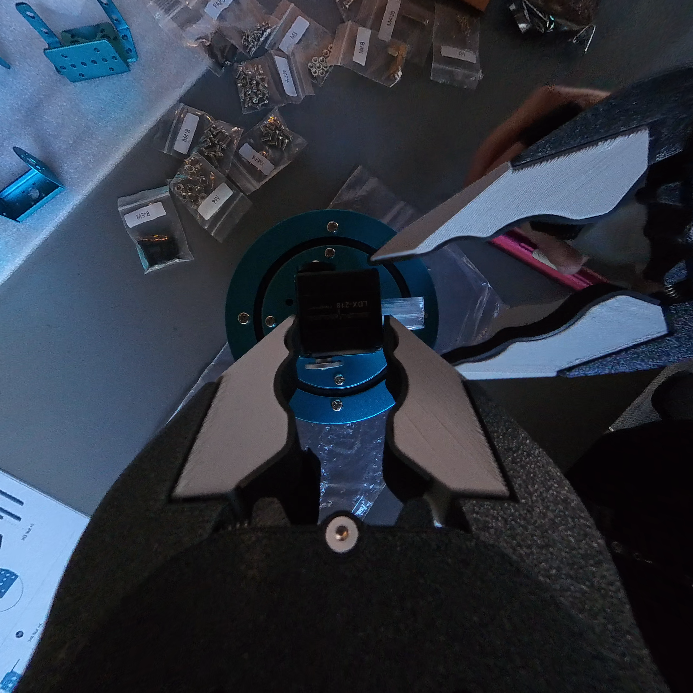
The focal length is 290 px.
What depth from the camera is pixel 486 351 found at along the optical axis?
13.5 centimetres

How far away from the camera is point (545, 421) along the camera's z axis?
254 millimetres

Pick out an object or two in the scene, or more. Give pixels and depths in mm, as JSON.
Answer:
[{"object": "grey tabletop", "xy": [75, 356], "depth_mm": 224}, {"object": "black servo block", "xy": [337, 311], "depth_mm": 138}]

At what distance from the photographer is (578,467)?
30.2cm

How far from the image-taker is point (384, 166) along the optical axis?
0.24m

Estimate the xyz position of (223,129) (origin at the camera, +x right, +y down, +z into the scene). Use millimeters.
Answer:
(-96, -169, 227)

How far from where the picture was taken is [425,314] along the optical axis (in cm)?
16.7

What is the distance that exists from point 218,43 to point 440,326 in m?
0.28

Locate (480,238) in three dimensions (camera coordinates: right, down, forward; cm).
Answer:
(5.4, -4.4, 11.8)

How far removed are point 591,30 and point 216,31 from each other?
299mm

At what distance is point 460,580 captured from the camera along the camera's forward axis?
0.151 ft

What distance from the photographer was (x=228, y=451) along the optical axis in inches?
2.77

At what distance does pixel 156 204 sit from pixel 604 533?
487mm

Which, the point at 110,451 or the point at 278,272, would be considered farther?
the point at 110,451

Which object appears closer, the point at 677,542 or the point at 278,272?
the point at 278,272

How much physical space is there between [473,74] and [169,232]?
0.28m

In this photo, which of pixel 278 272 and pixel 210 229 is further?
pixel 210 229

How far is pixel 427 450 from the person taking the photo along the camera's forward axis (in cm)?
7.1
